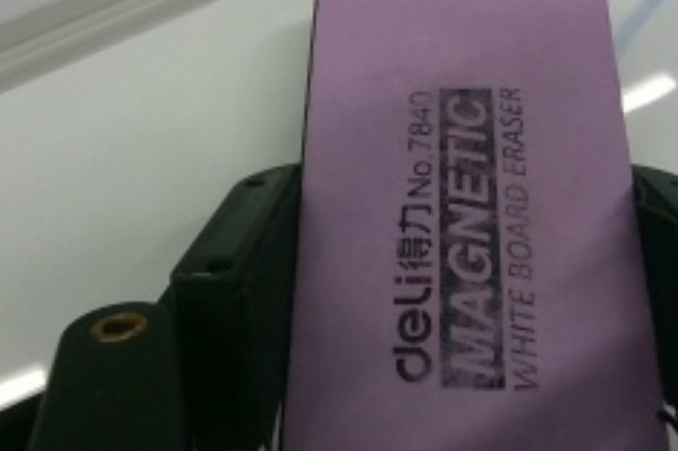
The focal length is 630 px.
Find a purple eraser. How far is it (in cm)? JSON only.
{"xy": [472, 426], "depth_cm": 7.6}
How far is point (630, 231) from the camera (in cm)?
8.3
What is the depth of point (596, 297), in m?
0.080
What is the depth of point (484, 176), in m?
0.086
